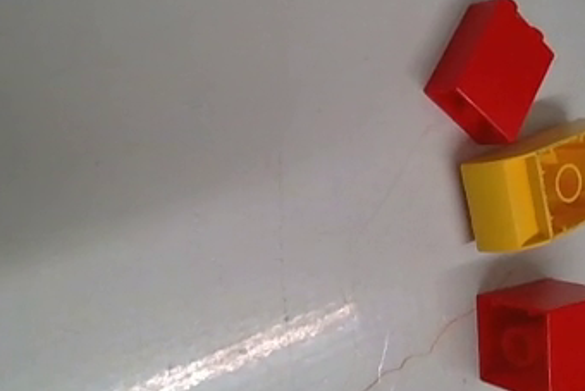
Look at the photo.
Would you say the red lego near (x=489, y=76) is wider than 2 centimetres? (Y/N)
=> Y.
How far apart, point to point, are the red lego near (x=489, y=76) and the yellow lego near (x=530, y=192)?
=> 4.1 centimetres.
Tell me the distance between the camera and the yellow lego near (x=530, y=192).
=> 22.6 centimetres.
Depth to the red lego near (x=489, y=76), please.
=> 21.9 centimetres.
